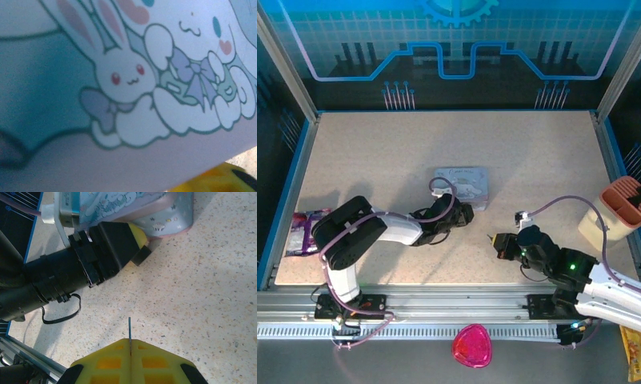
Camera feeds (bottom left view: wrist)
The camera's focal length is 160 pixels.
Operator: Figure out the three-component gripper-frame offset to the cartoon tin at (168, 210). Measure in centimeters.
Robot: 4.3 cm to the right, 7.5 cm up and 12.9 cm forward
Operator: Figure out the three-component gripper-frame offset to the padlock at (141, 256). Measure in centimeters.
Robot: 1.6 cm to the right, 1.4 cm up and 16.1 cm forward
